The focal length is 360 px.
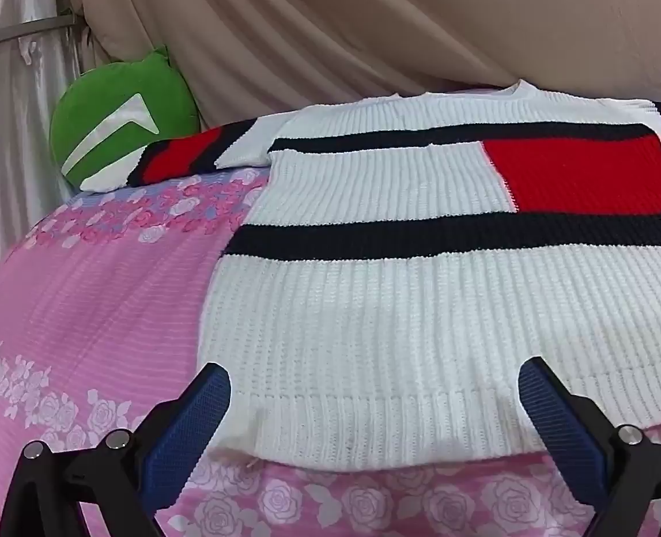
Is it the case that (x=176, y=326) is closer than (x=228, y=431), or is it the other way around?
(x=228, y=431)

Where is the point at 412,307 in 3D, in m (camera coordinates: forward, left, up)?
(0.189, -0.045, -0.021)

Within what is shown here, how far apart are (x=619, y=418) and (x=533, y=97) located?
47.5cm

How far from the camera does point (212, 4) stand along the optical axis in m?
0.489

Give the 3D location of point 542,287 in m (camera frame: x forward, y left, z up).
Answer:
(0.172, -0.117, -0.011)

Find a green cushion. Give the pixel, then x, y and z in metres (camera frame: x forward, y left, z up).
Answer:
[119,131], at (0.588, 0.435, 0.268)

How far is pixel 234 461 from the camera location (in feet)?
0.480

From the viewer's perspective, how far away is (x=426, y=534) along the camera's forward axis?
0.346ft

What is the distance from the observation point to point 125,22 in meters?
0.514

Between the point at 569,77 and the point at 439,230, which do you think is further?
the point at 569,77

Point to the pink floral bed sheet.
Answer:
(56, 322)

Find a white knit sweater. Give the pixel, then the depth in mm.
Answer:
[431,299], 190 mm

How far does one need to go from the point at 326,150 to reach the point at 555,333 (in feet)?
1.028

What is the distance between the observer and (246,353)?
0.630ft

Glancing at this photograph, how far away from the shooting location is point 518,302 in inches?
6.71

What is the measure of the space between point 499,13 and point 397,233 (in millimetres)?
463

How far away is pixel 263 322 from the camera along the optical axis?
206mm

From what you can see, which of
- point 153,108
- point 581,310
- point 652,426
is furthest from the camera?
point 153,108

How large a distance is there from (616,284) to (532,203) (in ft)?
0.331

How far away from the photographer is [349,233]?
0.257m
